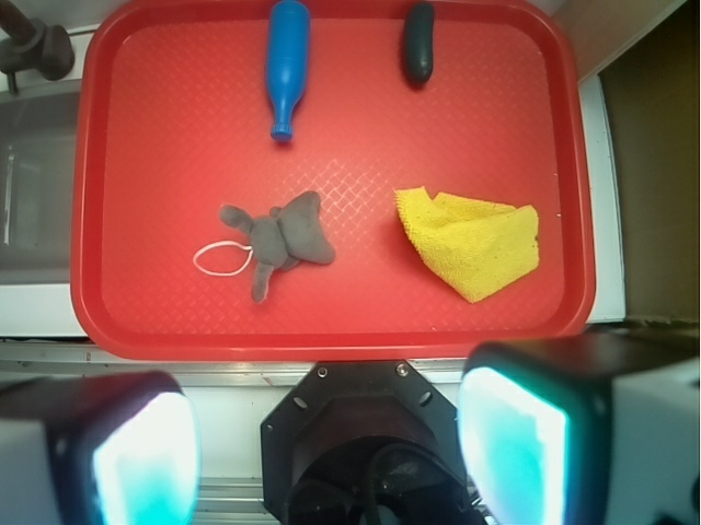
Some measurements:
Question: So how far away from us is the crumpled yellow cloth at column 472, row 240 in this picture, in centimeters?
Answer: 23.9 cm.

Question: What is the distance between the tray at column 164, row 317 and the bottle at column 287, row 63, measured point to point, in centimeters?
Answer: 21.9 cm.

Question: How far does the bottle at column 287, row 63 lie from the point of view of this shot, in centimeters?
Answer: 27.2 cm.

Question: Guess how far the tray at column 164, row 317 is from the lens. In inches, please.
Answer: 11.1 in.

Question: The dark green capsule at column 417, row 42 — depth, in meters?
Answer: 0.273 m.

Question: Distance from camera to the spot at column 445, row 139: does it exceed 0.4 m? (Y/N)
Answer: N.

